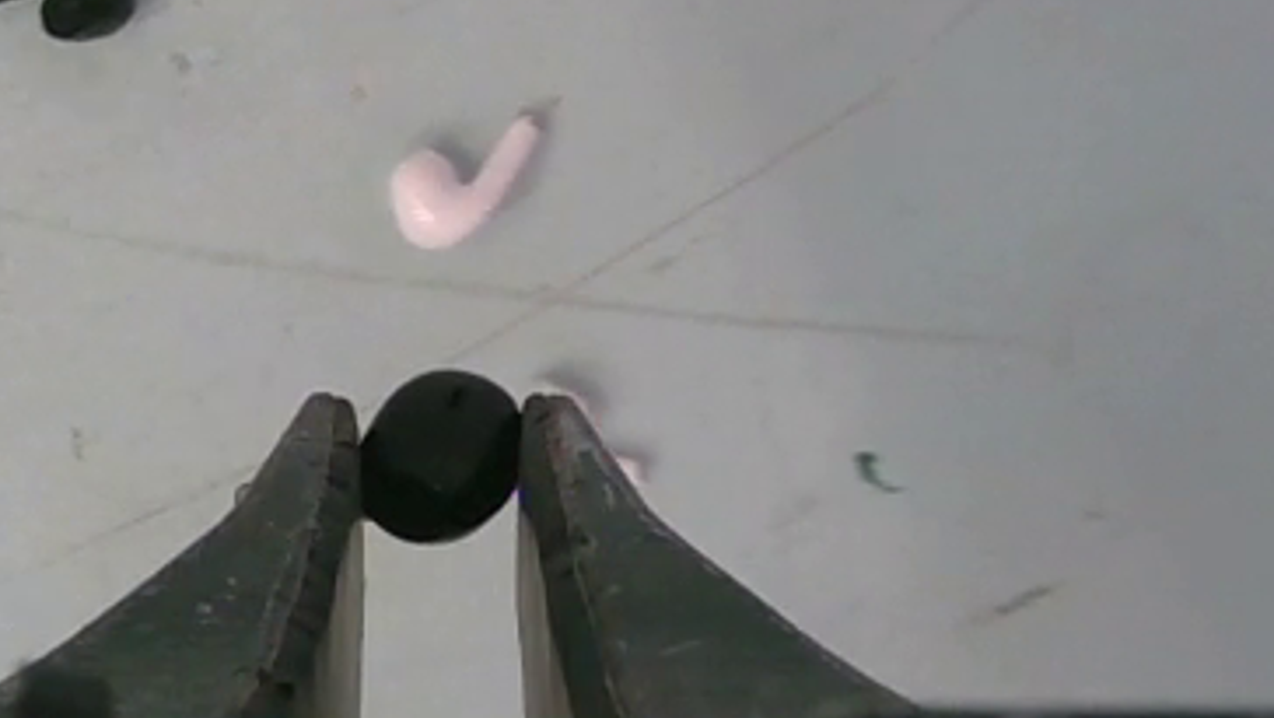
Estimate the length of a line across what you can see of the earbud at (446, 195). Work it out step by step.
True size: about 2.5 cm
Opposite edges: (397, 212), (523, 169)
Size in pixels = sqrt((523 - 397)^2 + (212 - 169)^2) = 133 px
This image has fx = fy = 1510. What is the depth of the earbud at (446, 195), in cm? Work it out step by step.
Depth = focal length * true size / size in pixels = 1510 * 2.5 / 133 = 28.4 cm
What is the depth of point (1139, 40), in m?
0.301
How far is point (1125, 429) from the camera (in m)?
0.318
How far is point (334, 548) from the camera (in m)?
0.103
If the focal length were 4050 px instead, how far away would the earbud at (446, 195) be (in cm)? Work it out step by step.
Depth = focal length * true size / size in pixels = 4050 * 2.5 / 133 = 76.1 cm
